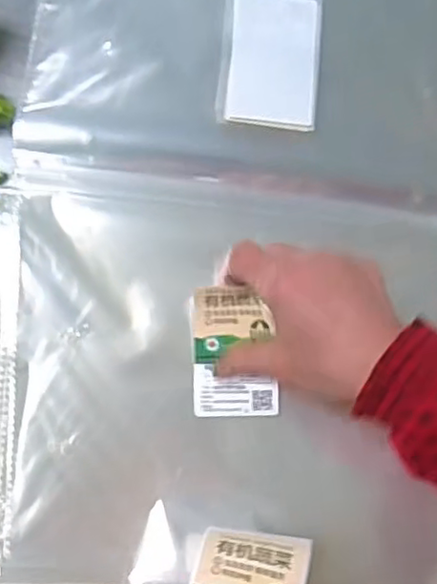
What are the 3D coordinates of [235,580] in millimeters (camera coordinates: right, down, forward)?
(9, 149, 301)

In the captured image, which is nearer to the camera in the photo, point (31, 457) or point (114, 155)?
point (31, 457)

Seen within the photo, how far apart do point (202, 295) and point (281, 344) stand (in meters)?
0.070

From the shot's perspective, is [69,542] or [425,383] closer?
[425,383]

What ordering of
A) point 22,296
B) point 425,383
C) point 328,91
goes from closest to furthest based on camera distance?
point 425,383
point 22,296
point 328,91

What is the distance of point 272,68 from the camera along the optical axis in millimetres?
439

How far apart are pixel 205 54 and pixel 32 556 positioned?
0.343 meters

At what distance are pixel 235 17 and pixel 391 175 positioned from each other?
14.5cm

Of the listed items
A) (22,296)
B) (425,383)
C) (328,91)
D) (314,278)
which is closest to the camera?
(425,383)

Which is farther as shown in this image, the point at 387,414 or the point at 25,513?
the point at 25,513

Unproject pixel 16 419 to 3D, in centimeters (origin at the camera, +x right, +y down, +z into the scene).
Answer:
(-12.7, 8.1, 38.2)

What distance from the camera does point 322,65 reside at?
0.443 m

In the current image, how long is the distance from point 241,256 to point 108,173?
4.44 inches

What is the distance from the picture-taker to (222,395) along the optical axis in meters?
0.406

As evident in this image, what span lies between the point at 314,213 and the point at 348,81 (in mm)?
90

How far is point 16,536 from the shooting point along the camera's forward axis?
36.3 cm

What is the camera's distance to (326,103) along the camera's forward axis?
17.11 inches

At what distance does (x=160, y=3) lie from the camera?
451 mm

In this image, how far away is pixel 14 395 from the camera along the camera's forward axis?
15.15 inches

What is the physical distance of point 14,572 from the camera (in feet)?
1.175

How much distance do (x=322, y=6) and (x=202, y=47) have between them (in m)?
0.085

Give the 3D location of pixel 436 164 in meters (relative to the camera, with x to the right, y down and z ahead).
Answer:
(0.145, -0.081, 0.434)

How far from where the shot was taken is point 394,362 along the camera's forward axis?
0.314m
